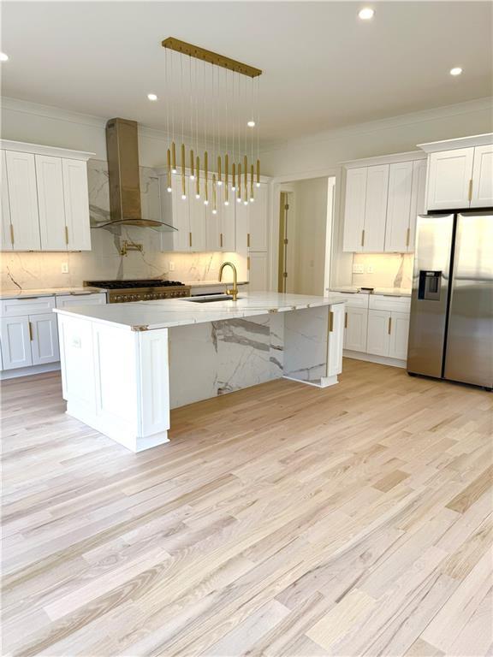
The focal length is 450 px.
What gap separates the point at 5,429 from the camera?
3.41 metres

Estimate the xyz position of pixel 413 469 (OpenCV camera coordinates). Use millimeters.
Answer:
(1052, 885, 2816)

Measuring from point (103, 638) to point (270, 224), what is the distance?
6296mm

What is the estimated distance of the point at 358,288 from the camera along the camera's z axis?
566cm

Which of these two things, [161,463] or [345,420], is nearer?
[161,463]

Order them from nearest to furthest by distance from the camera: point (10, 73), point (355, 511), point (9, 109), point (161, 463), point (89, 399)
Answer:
1. point (355, 511)
2. point (161, 463)
3. point (89, 399)
4. point (10, 73)
5. point (9, 109)

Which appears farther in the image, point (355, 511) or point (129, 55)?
point (129, 55)

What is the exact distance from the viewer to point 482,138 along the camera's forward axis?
4195 mm

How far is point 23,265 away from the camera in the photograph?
5160 mm

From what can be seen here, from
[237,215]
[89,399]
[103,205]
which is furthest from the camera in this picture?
[237,215]

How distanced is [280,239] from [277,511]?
257 inches

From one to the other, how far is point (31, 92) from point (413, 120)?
424 cm

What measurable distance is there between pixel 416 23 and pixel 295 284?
18.3ft

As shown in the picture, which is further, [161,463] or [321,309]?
[321,309]

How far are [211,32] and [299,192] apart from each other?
5174mm

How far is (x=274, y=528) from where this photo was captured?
7.26 ft

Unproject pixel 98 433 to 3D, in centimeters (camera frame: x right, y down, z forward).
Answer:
(-110, 78, 334)

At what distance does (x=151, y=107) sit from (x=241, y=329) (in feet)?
9.30

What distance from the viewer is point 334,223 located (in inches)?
244

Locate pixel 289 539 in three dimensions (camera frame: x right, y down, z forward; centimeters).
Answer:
(21, 100, 213)

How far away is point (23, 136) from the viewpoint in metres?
5.00

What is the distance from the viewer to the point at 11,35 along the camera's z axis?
3.34 meters

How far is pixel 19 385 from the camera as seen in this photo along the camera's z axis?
452cm
